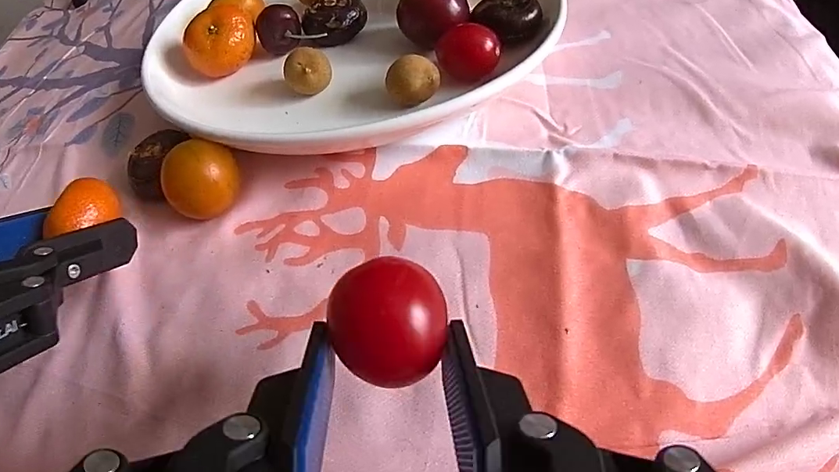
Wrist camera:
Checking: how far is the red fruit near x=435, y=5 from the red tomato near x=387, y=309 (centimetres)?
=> 19
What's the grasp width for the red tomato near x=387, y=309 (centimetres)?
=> 3
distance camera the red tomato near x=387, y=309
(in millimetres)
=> 107
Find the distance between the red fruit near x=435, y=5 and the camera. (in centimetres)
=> 24
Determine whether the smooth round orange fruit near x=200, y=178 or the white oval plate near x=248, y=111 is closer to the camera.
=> smooth round orange fruit
